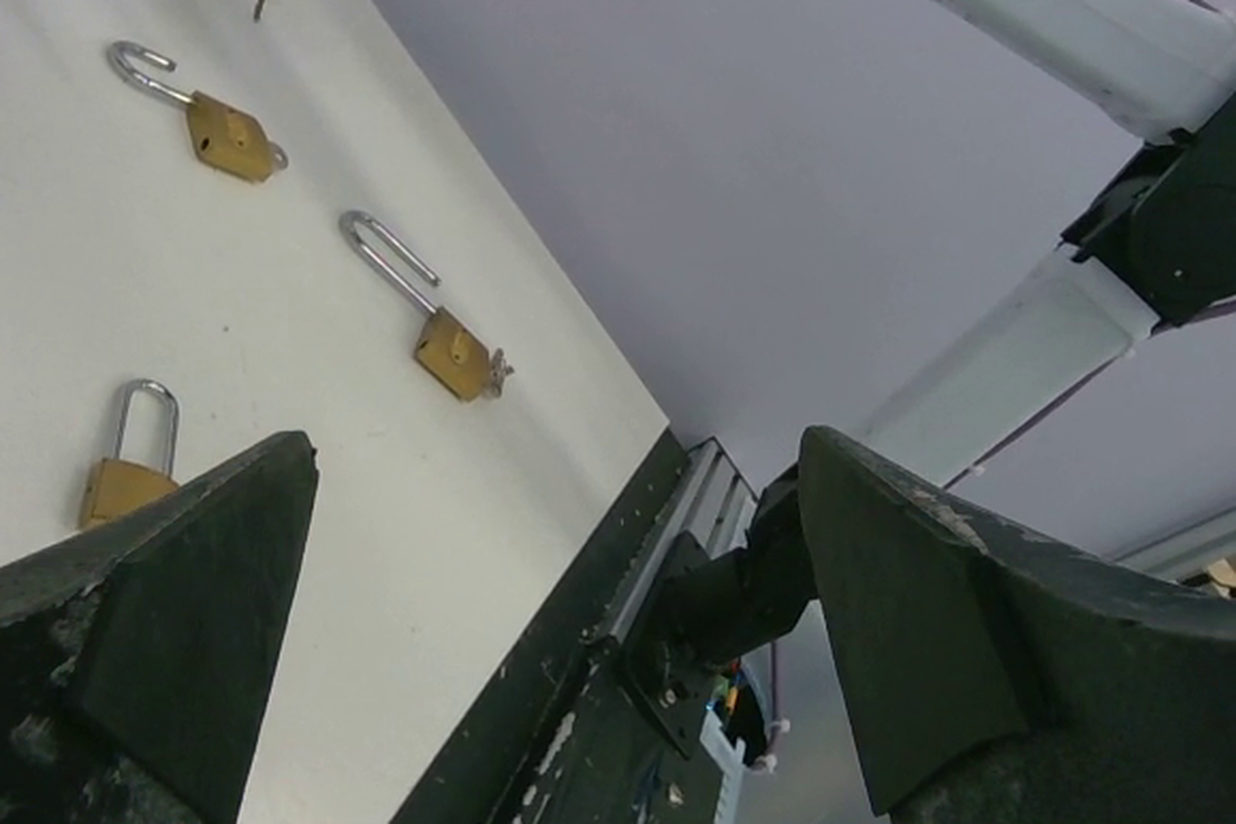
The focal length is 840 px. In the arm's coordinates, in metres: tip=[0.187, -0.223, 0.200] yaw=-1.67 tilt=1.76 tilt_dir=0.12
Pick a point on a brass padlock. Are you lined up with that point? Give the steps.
Brass padlock: pixel (470, 370)
Going straight down, the gripper lands at: (18, 821)
Offset right in the image: about 0.117 m
Offset up in the image: about 0.310 m
Image right, in the arm's axes = (cos(yaw), sin(yaw)) = (cos(-1.67), sin(-1.67)) = (-0.099, -0.995)
Image up, in the arm's axes = (-sin(yaw), cos(yaw)) = (0.995, -0.099)
Move = offset right * image right + offset up * image up = 0.117 * (-0.099, -0.995) + 0.310 * (0.995, -0.099) = (0.297, -0.147) m
Target = tip + move = (0.187, -0.223) + (0.297, -0.147) = (0.484, -0.370) m
Distance to move = sqrt(0.297^2 + (-0.147)^2) = 0.331 m
Lined up (within 0.02 m)? 0.331 >= 0.02, so no
